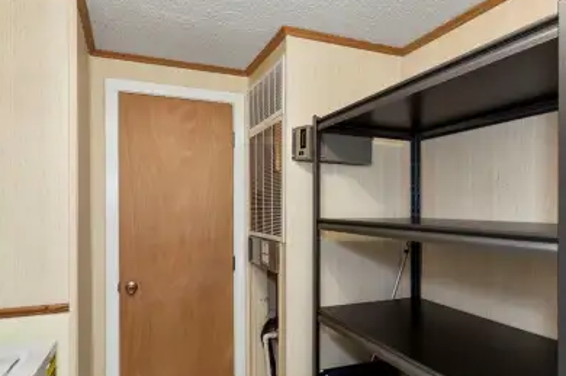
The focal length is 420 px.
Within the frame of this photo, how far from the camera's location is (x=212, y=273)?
2.60 metres

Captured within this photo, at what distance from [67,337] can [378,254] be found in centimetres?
143

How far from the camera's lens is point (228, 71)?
266 cm

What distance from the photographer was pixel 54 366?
5.32 feet

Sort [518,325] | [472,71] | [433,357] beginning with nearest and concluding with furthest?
[472,71] → [433,357] → [518,325]

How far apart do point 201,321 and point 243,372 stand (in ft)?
1.42

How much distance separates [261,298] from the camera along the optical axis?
106 inches

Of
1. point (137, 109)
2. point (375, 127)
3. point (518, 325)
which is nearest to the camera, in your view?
point (518, 325)

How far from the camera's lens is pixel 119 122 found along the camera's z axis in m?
2.45

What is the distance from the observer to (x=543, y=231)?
0.93 meters

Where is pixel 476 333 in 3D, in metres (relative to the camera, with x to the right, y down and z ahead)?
(0.73, 0.54, 1.52)

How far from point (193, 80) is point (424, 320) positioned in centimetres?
188

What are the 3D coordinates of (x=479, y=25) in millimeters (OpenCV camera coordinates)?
(848, -698, 1724)

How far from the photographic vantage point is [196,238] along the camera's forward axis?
257 cm

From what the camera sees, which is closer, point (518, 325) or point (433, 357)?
point (433, 357)

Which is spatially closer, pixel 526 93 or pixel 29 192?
pixel 526 93

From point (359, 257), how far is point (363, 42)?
44.3 inches

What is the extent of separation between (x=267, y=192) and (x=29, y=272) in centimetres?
113

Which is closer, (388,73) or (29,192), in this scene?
(29,192)

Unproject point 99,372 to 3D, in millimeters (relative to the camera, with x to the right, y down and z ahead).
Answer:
(-1010, 1024, 2398)

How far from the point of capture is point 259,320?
2.66m

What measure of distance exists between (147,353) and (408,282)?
1.55 m

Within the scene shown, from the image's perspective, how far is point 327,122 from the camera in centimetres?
181
